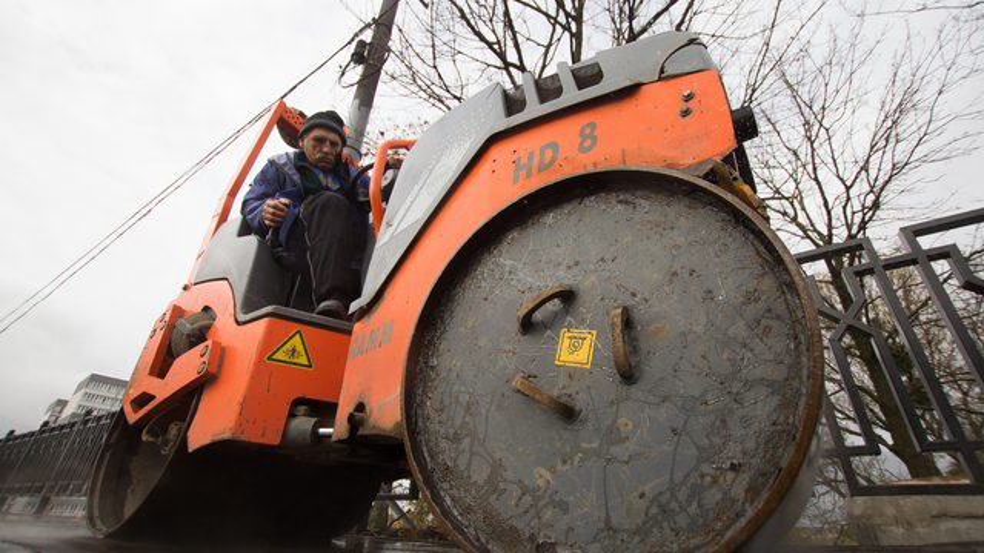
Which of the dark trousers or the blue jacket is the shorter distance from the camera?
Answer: dark trousers
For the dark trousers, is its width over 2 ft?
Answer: no
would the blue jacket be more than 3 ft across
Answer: no
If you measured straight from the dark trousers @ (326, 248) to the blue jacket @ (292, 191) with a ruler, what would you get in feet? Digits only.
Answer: 2.3
